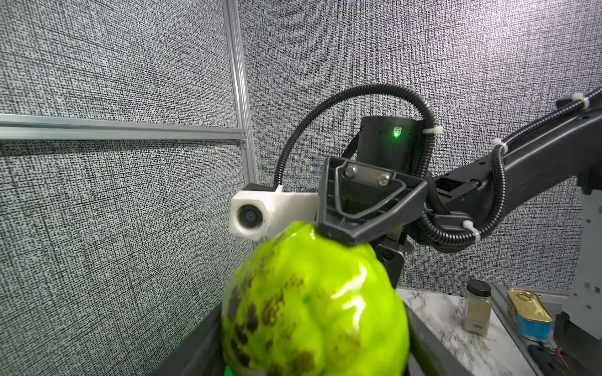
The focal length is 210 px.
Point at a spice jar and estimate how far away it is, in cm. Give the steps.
Position in the image: (477, 300)
Endpoints: (475, 332), (479, 280)
Span in pixels = √((479 − 475)² + (332 − 280)²) = 52 px
True span ≈ 11.0 cm
Depth = focal length × true span / span in pixels = 210 × 11.0 / 52 = 44.4 cm
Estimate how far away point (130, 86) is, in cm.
40.3
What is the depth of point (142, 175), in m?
0.436
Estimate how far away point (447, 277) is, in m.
0.653
